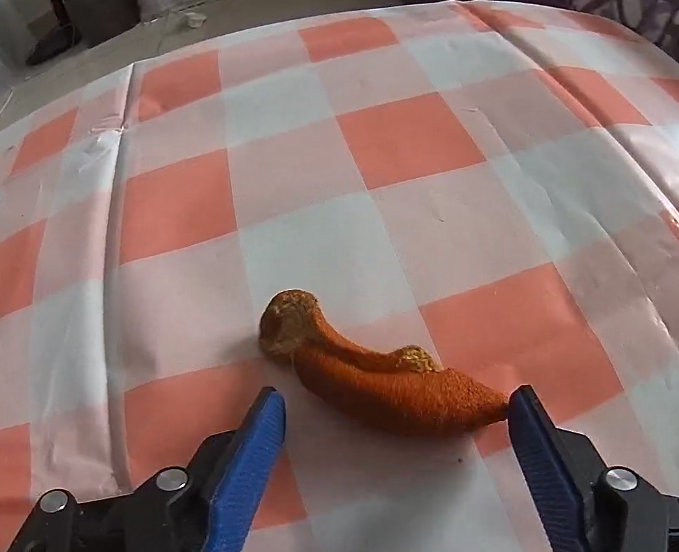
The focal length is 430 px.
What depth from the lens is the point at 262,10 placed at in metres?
0.934

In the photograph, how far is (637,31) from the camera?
0.291 m

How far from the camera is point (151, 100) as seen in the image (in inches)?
9.52

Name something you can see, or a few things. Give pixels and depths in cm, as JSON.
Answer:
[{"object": "tablecloth", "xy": [399, 147], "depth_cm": 19.1}, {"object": "orange peel", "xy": [391, 383], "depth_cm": 12.3}]

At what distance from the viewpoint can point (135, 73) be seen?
26.7cm

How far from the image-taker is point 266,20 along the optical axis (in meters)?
0.888

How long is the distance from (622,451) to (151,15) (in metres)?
1.381

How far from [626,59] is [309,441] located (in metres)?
0.321

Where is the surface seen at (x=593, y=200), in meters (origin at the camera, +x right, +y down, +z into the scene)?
(0.107, -0.033, 0.158)

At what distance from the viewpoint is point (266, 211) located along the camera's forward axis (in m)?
0.179

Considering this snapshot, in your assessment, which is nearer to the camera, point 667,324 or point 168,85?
point 667,324

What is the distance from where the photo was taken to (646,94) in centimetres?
20.4

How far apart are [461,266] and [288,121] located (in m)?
0.118

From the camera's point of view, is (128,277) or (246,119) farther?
(246,119)

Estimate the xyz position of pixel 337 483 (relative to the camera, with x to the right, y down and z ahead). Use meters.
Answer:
(-0.002, 0.062, 0.120)

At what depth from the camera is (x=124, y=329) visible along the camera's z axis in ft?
0.509

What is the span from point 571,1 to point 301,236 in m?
0.440

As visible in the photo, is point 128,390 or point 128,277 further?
point 128,277
